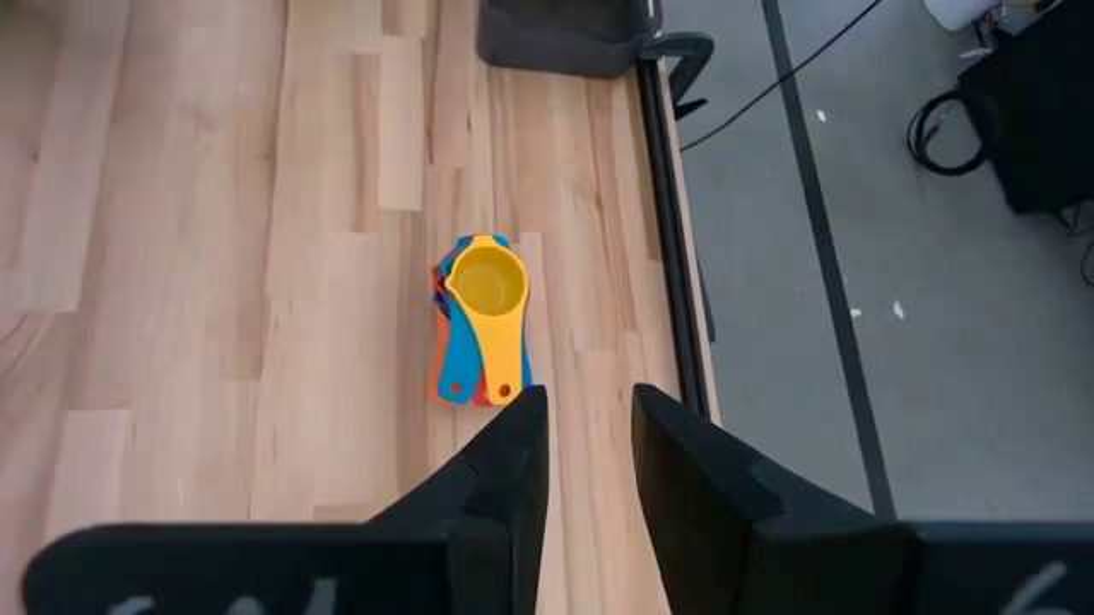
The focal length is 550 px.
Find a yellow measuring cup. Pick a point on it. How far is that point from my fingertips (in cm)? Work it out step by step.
Where the fingertips would meet: at (595, 406), depth: about 10.9 cm
Yellow measuring cup: at (488, 281), depth: about 47.3 cm
Forward = object depth - fingertip depth = 47.3 - 10.9 = 36.4 cm
Right of the fingertips: about -5.7 cm
Down from the fingertips: about -4.5 cm
Straight-line distance = sqrt(forward^2 + right^2 + down^2) = sqrt(36.4^2 + (-5.7)^2 + (-4.5)^2) = 37.1 cm
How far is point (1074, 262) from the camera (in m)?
2.040
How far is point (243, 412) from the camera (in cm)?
45.1
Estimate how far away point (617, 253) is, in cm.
58.4
